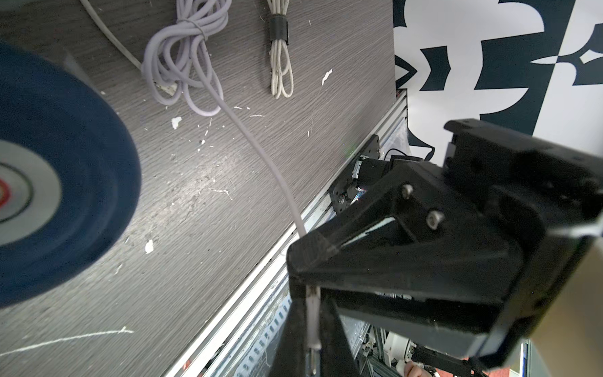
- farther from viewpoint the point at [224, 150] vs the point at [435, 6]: the point at [435, 6]
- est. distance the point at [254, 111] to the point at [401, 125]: 19.5 inches
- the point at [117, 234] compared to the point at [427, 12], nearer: the point at [117, 234]
